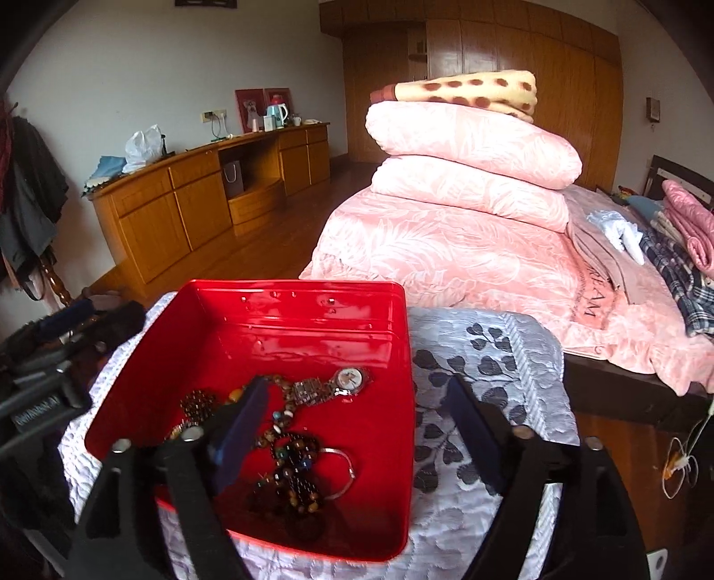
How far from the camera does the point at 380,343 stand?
0.928ft

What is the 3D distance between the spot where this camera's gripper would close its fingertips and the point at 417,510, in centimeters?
12.2

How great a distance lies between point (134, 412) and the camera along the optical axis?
0.578 ft

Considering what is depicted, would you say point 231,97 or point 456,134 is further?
point 231,97

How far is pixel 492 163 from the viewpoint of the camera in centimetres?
60.6

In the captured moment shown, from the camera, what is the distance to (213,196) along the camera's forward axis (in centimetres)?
146.2

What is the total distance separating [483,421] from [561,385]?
0.23 m

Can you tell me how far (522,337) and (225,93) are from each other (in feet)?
8.46

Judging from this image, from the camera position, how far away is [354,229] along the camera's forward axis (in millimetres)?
678

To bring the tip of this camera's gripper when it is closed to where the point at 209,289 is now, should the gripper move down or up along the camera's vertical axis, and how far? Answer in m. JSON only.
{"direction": "up", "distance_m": 0.053}

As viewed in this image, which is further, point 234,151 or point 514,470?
point 234,151

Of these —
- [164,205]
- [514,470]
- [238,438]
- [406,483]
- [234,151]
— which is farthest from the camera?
[234,151]

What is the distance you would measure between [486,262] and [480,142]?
13.12 inches

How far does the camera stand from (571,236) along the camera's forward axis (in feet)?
1.94

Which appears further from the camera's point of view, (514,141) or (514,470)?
(514,141)

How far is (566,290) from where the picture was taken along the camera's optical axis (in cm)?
50.5

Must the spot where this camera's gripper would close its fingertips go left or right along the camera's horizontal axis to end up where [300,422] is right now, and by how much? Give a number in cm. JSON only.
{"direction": "left", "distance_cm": 4.9}

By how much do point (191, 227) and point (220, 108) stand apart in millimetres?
1181

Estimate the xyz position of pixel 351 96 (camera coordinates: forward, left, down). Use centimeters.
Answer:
(304.7, 7.5, -291.5)

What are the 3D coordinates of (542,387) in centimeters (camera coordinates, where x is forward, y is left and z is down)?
(22.4, -18.9, 8.4)

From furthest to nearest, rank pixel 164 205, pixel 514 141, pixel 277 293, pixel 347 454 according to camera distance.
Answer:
pixel 164 205
pixel 514 141
pixel 277 293
pixel 347 454

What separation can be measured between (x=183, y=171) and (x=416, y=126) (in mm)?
1314

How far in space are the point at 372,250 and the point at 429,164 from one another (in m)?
0.32

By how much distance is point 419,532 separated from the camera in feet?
0.46

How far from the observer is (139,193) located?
0.99m

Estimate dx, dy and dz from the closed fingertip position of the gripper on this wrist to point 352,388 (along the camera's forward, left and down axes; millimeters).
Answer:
(103, 5, 37)

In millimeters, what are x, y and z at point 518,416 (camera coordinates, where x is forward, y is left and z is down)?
(204, -148, 102)
